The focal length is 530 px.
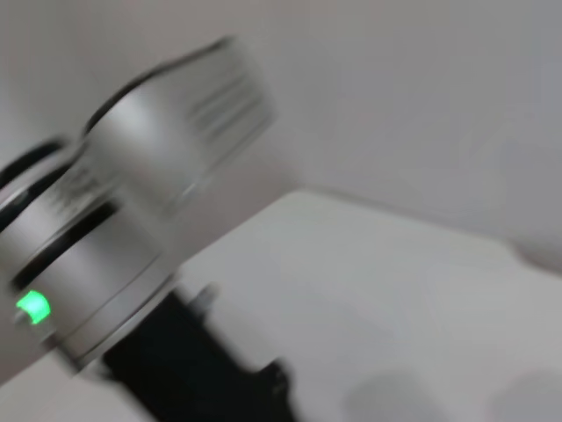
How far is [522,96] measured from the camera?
0.454m

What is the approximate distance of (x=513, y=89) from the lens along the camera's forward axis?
45.7 cm

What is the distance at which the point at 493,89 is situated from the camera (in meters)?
0.469
